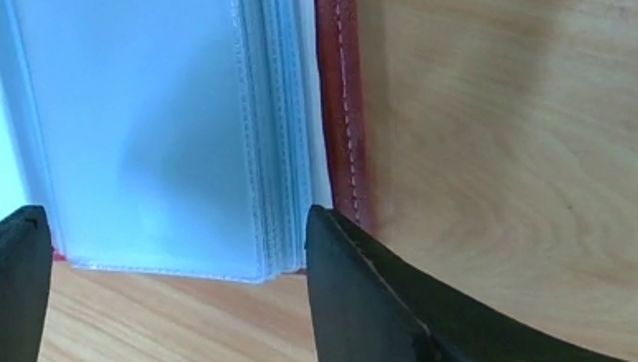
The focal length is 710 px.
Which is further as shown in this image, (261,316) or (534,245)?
(261,316)

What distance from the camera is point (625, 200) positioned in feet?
0.523

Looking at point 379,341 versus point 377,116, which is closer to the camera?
point 379,341

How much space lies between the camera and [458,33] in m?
0.151

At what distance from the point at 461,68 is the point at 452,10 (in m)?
0.012

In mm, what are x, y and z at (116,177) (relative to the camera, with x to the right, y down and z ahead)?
(-48, -1, 163)

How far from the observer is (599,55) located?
148mm

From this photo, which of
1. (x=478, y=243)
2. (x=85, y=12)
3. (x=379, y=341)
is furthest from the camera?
(x=478, y=243)

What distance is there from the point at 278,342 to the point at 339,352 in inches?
2.94

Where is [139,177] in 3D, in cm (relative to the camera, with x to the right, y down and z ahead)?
(-4.2, -0.1, 16.2)

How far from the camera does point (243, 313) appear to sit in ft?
0.623

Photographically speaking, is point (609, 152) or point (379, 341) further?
point (609, 152)

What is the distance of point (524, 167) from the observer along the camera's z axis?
160 mm

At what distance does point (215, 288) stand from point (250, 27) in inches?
3.00

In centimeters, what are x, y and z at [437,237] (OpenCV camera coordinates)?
(2.6, 1.3, 17.0)

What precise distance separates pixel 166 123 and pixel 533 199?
8.0cm

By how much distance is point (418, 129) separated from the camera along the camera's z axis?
16.1cm

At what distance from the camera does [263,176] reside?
0.512 ft

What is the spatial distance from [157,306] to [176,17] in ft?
0.285

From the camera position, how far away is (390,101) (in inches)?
6.26

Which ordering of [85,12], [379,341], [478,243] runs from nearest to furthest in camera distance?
[379,341], [85,12], [478,243]

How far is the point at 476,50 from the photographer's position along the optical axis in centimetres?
15.2
